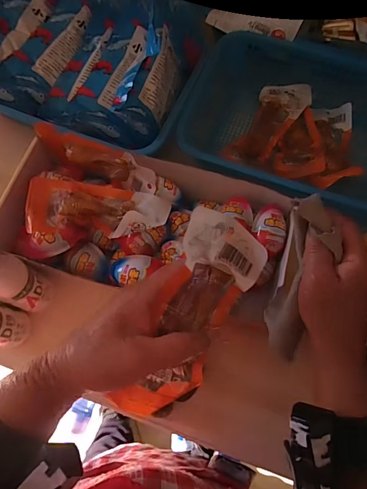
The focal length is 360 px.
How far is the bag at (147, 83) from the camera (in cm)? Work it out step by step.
Edges: (171, 14), (120, 146)
Physical span ≈ 20.6 cm
Span in the image = √((171 − 120)² + (146 − 14)²) = 142 px
Distance = focal length × physical span ÷ span in the image = 360 × 20.6 ÷ 142 = 52.2 cm
